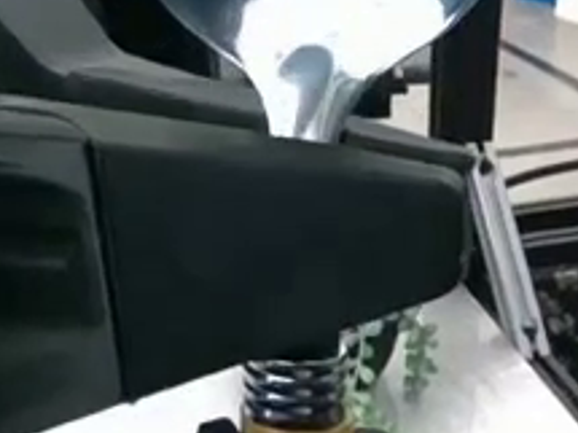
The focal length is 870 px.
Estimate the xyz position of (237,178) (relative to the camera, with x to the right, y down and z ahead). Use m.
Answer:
(-0.005, -0.004, 0.090)

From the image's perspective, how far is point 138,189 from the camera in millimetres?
91

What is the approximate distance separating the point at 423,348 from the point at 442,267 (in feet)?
1.673

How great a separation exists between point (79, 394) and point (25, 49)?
0.179 feet

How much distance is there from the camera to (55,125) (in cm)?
9.4

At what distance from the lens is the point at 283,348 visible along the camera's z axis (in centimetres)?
9.3

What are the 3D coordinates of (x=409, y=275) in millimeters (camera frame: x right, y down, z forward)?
(12, 6, 92)

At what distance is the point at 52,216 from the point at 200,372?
2.3 cm

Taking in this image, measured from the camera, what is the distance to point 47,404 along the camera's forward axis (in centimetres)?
9.8

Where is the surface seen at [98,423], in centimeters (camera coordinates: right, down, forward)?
(-12.2, 13.2, 53.9)

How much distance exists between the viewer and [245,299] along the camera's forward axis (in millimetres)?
92

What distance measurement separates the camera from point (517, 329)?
64.4 cm

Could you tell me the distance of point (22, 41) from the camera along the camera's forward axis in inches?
5.00

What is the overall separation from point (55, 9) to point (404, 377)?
0.497 meters

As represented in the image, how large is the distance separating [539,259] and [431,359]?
0.191 meters

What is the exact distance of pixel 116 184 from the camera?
91mm

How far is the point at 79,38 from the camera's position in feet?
0.453

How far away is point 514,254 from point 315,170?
0.580 meters
